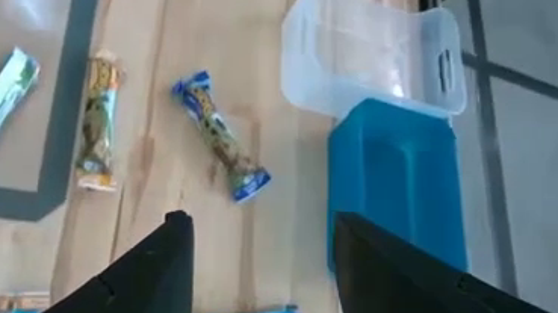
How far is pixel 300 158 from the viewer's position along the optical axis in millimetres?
537

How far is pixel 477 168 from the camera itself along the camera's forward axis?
76.81 inches

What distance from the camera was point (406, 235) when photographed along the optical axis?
0.570 meters

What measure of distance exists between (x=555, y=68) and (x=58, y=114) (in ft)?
8.231

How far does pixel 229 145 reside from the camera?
0.473m

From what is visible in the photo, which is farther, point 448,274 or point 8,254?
point 8,254

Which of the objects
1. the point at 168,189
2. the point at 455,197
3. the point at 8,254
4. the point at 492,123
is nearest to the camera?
the point at 8,254

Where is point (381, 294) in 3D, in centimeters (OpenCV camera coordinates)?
(1.7, 2.3, 8.3)

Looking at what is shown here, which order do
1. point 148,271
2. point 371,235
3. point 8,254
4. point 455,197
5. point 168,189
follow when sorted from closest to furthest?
point 148,271 < point 371,235 < point 8,254 < point 168,189 < point 455,197

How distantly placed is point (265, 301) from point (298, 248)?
65 mm

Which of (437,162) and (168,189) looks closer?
(168,189)

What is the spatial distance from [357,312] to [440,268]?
0.021 metres

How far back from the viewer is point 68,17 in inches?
18.17

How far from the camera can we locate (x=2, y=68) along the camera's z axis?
413mm

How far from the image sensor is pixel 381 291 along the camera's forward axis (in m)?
0.083

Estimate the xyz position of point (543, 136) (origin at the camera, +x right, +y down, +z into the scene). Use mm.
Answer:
(1115, -84, 2205)

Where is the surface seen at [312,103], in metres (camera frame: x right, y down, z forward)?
(0.035, -0.058, 0.550)

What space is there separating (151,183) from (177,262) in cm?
38.5

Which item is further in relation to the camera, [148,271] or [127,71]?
[127,71]

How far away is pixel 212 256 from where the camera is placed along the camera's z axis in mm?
456

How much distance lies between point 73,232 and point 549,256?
2.008 meters

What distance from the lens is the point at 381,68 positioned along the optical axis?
2.084ft

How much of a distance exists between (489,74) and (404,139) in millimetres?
1770
